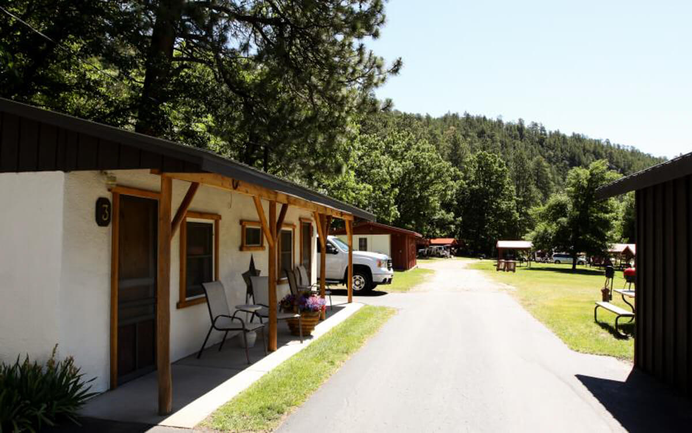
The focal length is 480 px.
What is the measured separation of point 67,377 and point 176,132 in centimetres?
840

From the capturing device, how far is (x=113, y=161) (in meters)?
4.69

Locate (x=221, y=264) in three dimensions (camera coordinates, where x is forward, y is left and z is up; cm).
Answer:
(838, 218, -84)

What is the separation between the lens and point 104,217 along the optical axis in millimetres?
5402

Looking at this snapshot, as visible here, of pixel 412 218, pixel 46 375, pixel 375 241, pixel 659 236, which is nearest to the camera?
pixel 46 375

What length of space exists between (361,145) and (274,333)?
104 feet

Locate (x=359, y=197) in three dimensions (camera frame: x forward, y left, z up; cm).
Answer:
(2933, -83, 118)

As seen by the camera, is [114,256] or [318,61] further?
[318,61]

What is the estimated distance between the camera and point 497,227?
227 feet

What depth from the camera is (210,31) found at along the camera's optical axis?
9.71 m

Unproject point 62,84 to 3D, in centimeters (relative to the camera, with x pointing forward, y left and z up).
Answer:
(1012, 600, 280)

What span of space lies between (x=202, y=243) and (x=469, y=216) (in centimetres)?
6647

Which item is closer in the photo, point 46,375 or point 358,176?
point 46,375

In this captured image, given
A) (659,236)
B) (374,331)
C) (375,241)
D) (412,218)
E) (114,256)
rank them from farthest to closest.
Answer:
1. (412,218)
2. (375,241)
3. (374,331)
4. (659,236)
5. (114,256)

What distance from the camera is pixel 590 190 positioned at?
42125 millimetres

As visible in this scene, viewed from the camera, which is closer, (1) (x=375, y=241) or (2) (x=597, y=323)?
(2) (x=597, y=323)

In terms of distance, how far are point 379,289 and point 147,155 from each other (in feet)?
49.5

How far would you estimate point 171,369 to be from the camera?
256 inches

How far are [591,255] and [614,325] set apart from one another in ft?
114

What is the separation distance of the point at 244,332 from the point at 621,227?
5974cm

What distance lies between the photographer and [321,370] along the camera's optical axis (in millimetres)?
6590

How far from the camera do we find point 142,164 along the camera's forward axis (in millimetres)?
4641

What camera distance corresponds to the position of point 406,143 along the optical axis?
52.6 m
